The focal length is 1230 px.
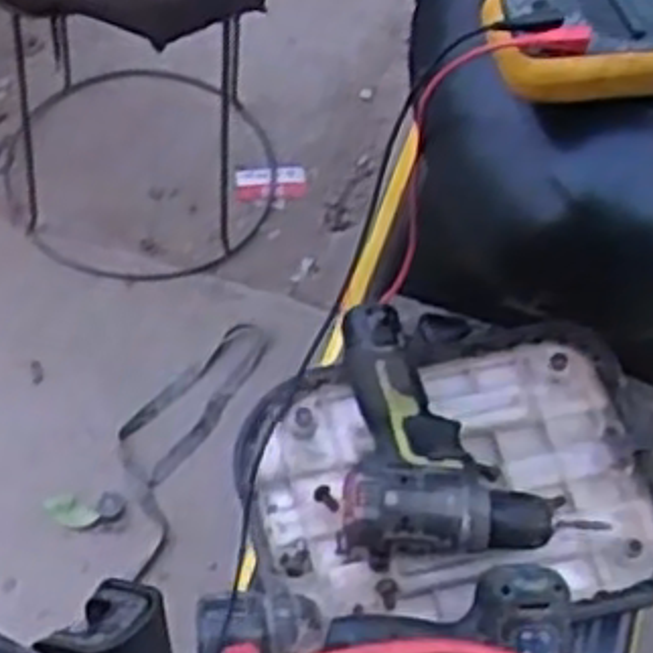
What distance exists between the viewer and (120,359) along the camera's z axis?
138.3 cm

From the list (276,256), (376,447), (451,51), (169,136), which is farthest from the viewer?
(169,136)

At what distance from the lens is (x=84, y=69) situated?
1.55 metres

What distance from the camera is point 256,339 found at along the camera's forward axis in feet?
4.62

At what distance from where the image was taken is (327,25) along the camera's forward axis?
1.67 meters

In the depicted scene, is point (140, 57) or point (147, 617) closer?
point (147, 617)

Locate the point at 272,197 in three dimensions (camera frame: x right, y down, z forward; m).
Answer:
(-0.067, -0.160, 1.526)

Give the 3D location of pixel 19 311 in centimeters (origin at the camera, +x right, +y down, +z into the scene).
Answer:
(-36.5, -1.7, 144.7)

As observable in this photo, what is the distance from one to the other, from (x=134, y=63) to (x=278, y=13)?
0.23 metres

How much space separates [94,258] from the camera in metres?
1.45

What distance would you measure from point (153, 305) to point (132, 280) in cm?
4.0

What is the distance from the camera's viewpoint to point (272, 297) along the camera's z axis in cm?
144.3

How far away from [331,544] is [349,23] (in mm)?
963

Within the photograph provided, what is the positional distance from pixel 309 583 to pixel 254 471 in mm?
91

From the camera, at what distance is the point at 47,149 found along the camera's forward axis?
1.64 m

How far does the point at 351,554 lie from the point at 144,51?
3.023ft

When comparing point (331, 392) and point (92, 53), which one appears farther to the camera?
point (92, 53)

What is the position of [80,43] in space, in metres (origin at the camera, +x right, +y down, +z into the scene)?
(-0.305, -0.349, 1.485)

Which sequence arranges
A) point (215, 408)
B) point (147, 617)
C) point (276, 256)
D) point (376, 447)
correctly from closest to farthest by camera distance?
1. point (147, 617)
2. point (376, 447)
3. point (215, 408)
4. point (276, 256)

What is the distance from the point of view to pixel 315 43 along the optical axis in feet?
5.44

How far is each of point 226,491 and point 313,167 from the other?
451mm

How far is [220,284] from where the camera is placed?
1.45 meters

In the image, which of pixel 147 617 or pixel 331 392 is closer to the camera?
pixel 147 617
